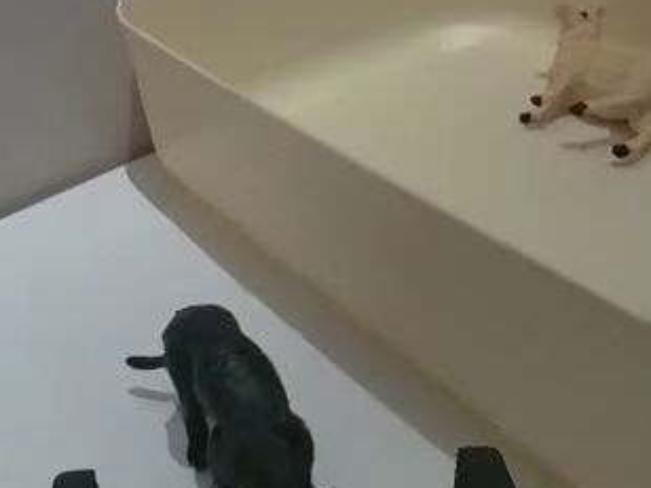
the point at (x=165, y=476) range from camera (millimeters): 248
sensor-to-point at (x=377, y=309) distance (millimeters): 271
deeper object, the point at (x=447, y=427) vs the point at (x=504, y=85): point at (x=504, y=85)
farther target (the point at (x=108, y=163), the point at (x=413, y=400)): point at (x=108, y=163)
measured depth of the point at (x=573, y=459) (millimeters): 223
